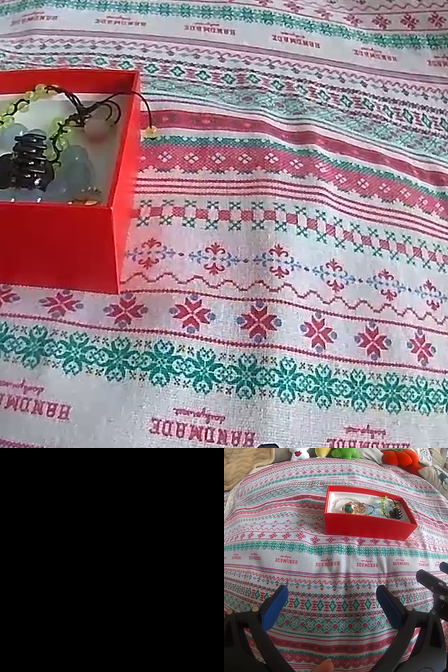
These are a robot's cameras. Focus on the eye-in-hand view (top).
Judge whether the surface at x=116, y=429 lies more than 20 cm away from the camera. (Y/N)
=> N
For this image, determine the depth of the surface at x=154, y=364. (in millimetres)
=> 165 mm
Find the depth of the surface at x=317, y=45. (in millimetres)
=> 356 mm
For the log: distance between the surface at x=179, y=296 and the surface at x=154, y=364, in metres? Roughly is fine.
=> 0.03 m
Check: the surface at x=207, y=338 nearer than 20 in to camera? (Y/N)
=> Y
